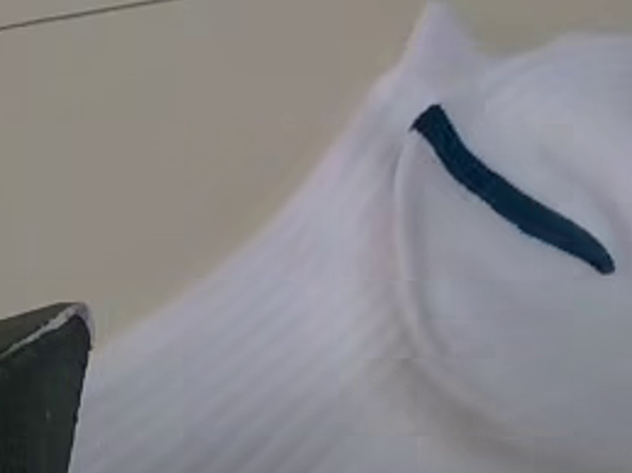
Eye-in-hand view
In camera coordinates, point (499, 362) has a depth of 15.5 centimetres.
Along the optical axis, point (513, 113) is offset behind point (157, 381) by 3.7 centimetres.
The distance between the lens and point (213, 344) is 15.5 centimetres.
